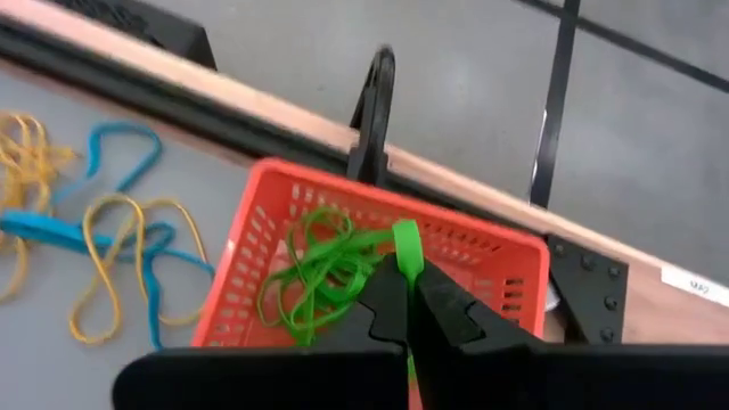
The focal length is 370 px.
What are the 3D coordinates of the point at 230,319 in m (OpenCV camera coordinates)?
(-0.065, 0.053, 0.174)

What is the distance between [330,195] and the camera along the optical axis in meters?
0.19

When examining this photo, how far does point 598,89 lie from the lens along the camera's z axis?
151.7 centimetres

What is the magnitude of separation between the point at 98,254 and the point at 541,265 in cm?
23.2

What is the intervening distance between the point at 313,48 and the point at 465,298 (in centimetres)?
133.7

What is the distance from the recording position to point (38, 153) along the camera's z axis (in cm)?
20.0

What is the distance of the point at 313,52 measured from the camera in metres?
1.26

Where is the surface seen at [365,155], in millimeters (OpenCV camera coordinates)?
(-3, -29, 212)

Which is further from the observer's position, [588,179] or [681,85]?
[681,85]

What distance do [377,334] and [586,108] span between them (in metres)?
1.70

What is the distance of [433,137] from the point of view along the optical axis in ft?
4.24

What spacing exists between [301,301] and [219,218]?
71mm

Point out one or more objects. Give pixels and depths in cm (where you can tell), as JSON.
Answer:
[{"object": "orange basket", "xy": [473, 246], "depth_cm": 20.9}, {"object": "green band", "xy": [403, 244]}]

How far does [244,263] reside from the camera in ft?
0.57

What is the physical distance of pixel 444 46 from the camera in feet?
4.64

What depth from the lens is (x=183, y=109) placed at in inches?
8.47

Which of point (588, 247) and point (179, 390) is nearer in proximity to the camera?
point (179, 390)
